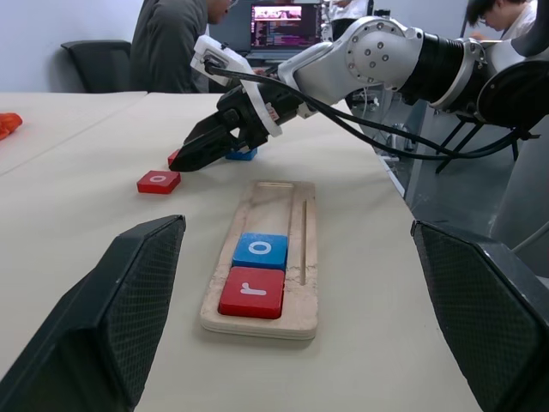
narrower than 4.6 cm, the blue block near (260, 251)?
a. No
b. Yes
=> b.
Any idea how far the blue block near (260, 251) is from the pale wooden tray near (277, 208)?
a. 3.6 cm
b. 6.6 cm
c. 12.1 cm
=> b.
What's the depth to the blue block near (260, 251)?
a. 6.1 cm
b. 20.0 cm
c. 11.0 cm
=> b.
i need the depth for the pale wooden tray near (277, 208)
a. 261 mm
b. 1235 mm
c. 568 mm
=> a.
